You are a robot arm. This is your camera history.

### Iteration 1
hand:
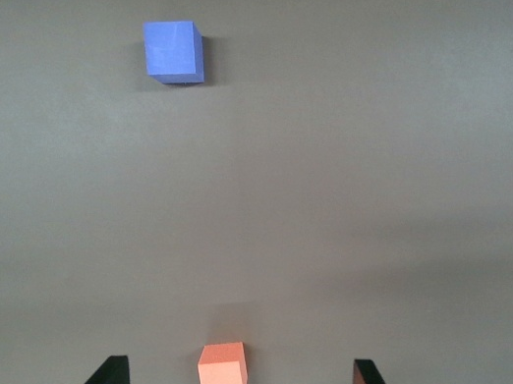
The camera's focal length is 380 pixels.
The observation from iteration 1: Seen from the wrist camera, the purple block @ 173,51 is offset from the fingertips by 103 mm to the left.

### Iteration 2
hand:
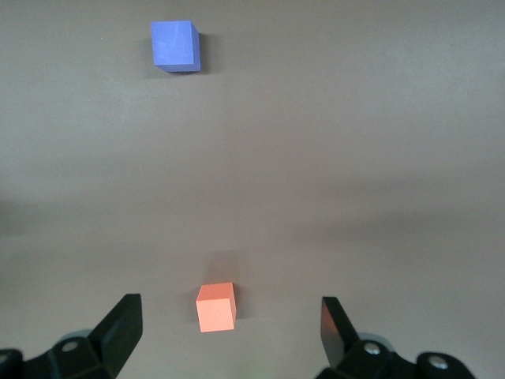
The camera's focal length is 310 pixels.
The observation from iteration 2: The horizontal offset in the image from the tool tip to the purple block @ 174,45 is 104 mm to the left.

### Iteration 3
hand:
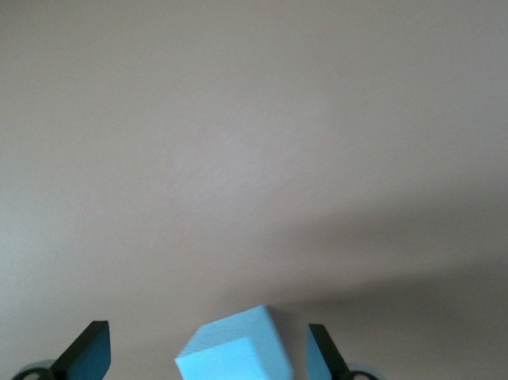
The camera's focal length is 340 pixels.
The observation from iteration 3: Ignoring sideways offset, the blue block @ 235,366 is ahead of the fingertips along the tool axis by 39 mm.

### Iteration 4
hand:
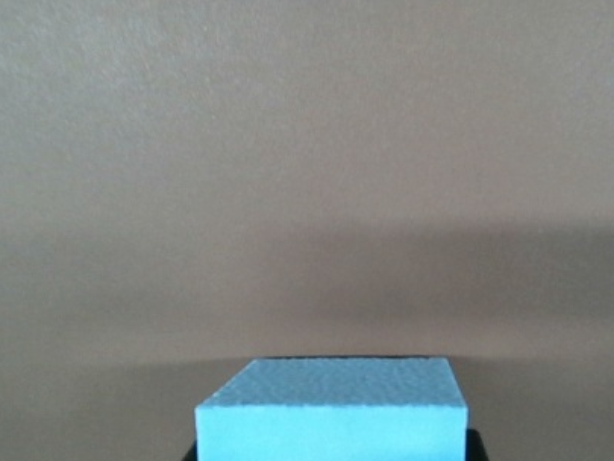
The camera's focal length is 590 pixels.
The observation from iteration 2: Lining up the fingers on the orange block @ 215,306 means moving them 54 mm to the left and 187 mm down.
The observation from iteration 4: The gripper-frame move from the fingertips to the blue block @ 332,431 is 1 mm to the left, 22 mm up and 32 mm back.
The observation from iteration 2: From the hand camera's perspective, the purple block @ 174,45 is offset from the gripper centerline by 240 mm up.
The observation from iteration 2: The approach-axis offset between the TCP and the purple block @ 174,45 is 316 mm.
